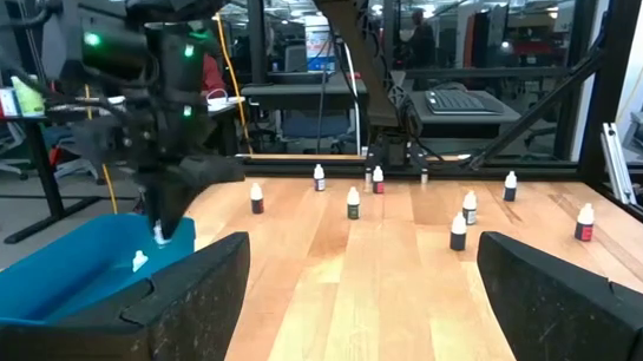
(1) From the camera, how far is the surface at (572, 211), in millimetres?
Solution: About 573 mm from the camera.
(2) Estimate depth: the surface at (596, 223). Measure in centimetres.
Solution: Maybe 53.5 cm.
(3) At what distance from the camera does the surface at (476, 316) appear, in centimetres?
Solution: It's 36.2 cm away.
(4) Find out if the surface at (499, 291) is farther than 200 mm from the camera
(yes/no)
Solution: No.
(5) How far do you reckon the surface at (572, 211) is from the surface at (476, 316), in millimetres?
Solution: About 329 mm apart.
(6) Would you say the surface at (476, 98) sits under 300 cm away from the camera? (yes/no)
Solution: Yes.
